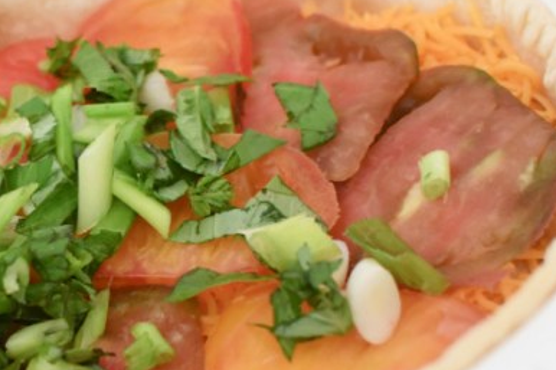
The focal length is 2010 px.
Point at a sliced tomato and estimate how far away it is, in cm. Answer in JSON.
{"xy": [330, 354], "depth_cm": 47.6}
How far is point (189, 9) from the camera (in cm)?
58.4
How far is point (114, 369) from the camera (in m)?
0.498
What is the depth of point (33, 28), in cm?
62.0
